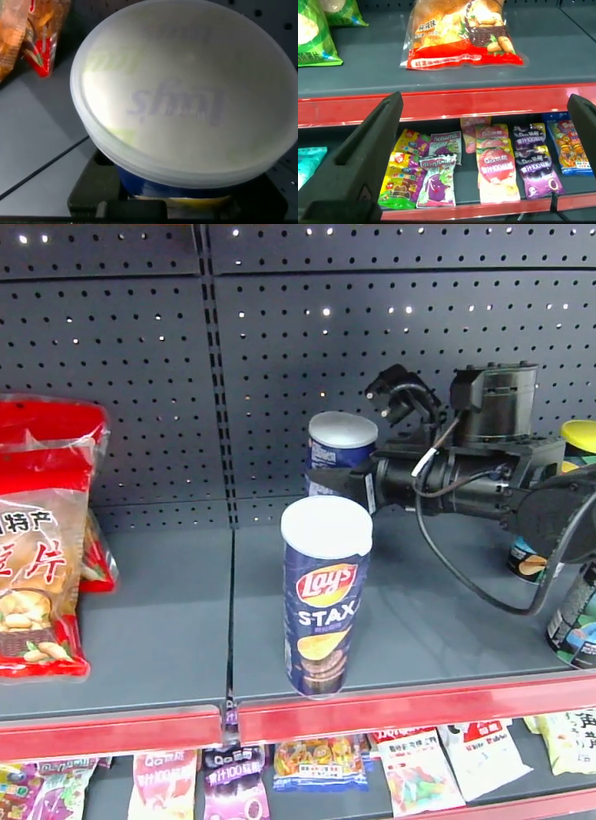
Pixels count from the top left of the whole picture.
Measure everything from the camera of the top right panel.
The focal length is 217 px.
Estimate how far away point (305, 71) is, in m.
0.328
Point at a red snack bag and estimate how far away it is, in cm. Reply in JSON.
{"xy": [460, 29], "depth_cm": 31.1}
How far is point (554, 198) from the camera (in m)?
0.617
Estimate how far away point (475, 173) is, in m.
0.660
